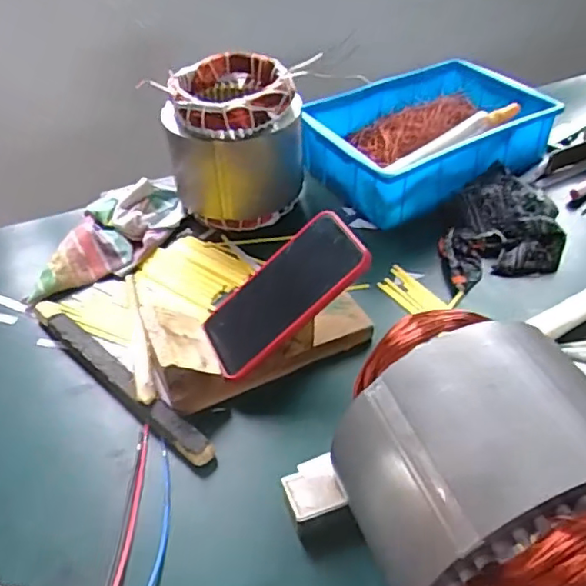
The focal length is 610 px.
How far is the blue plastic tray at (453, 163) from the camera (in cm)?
82.0
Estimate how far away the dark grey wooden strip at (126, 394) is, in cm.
55.5
